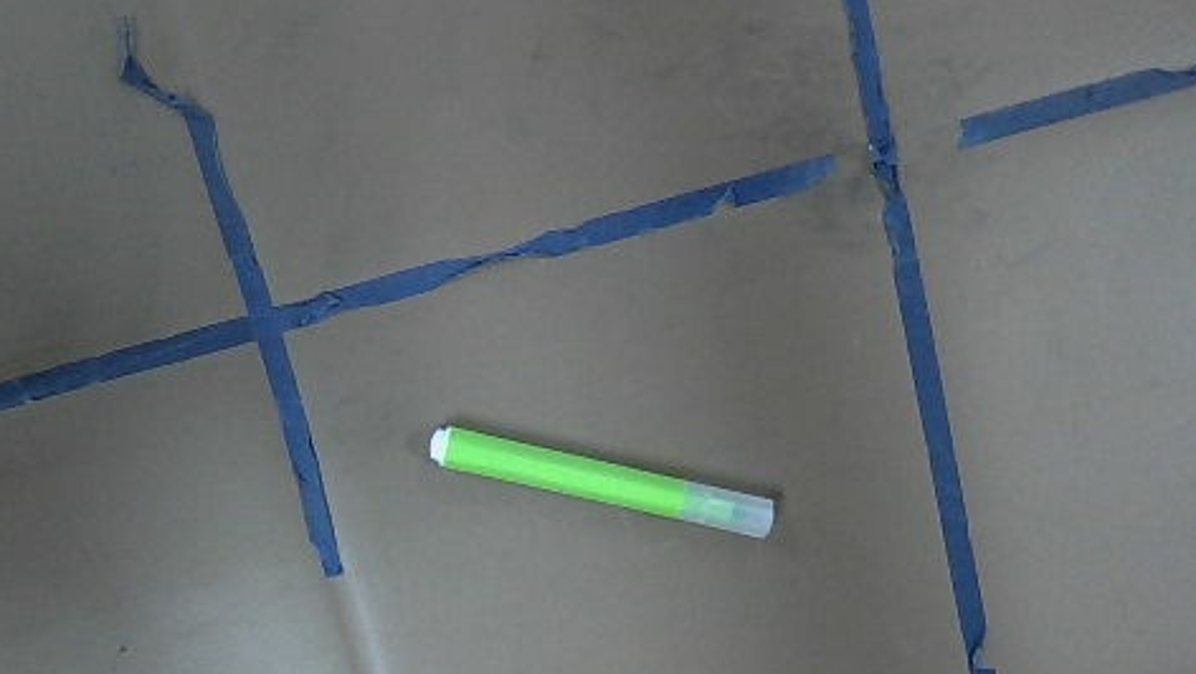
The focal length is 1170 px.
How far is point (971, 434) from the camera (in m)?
0.450
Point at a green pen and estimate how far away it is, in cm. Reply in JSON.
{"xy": [604, 477], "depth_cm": 44.4}
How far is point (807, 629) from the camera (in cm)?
46.6
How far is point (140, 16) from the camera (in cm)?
42.4
